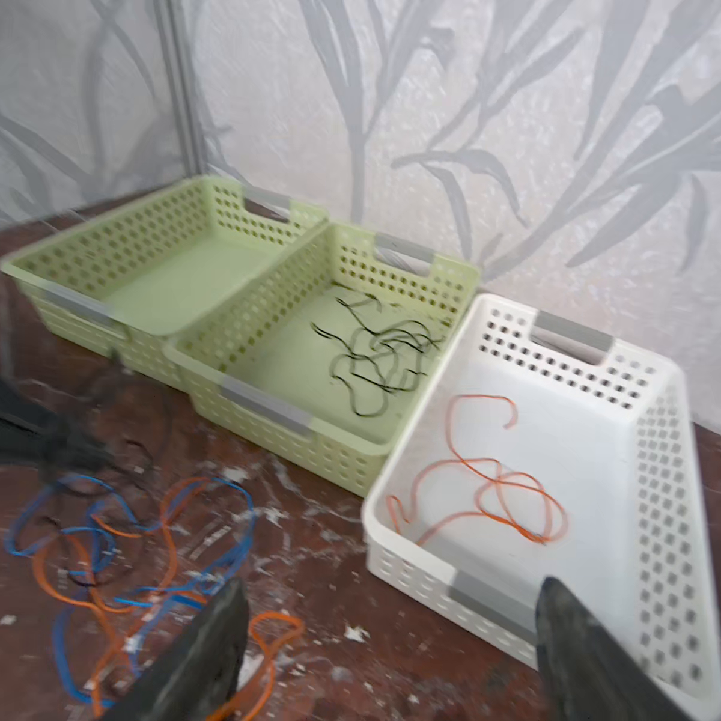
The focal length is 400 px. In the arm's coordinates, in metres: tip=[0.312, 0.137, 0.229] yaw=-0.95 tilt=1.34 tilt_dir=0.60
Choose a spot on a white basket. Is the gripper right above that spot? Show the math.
White basket: pixel (601, 437)
Where the gripper would land: below the picture
Gap right in the picture ~ 0.239 m
Gap up in the picture ~ 0.243 m
Picture right, in the arm's axes = (cos(yaw), sin(yaw)) = (cos(-0.95), sin(-0.95)) = (0.582, -0.813)
Picture up, in the arm's axes = (-sin(yaw), cos(yaw)) = (0.813, 0.582)
Move = gap right * picture right + gap up * picture up = 0.239 * (0.582, -0.813) + 0.243 * (0.813, 0.582) = (0.337, -0.053) m
Goal = tip + move = (0.312, 0.137) + (0.337, -0.053) = (0.649, 0.084) m
Distance to move = sqrt(0.337**2 + (-0.053)**2) = 0.341 m
Lined up (within 0.02 m)? 0.341 >= 0.02, so no
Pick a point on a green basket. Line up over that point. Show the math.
Green basket: pixel (253, 358)
Where the gripper would land: below the picture
Gap right in the picture ~ -0.140 m
Gap up in the picture ~ 0.308 m
Picture right, in the arm's axes = (cos(yaw), sin(yaw)) = (cos(-0.95), sin(-0.95)) = (0.582, -0.813)
Picture up, in the arm's axes = (-sin(yaw), cos(yaw)) = (0.813, 0.582)
Move = gap right * picture right + gap up * picture up = -0.140 * (0.582, -0.813) + 0.308 * (0.813, 0.582) = (0.169, 0.293) m
Goal = tip + move = (0.312, 0.137) + (0.169, 0.293) = (0.481, 0.430) m
Distance to move = sqrt(0.169**2 + 0.293**2) = 0.338 m
Already lined up (within 0.02 m)? 0.338 >= 0.02, so no
